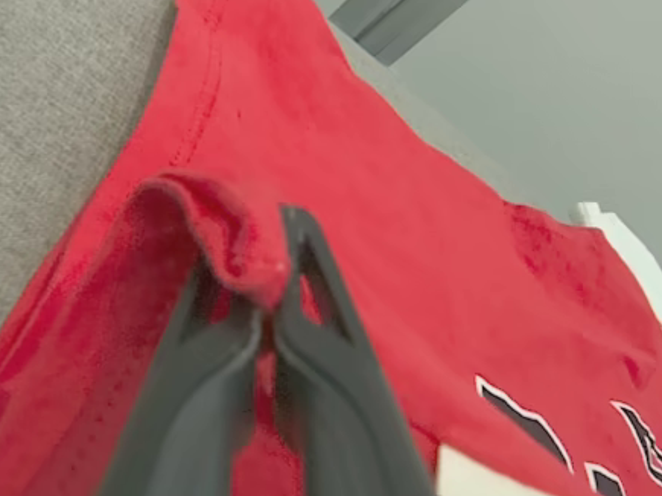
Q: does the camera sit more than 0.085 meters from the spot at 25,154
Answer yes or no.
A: Yes.
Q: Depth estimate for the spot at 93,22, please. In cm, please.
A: The spot at 93,22 sits about 20.8 centimeters away.
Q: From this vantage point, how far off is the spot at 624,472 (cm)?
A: 28.2 centimeters from the camera.
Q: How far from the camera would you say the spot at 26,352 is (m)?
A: Close to 0.140 meters.
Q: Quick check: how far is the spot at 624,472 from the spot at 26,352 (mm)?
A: About 223 millimeters apart.
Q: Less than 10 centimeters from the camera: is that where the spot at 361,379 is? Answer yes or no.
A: Yes.
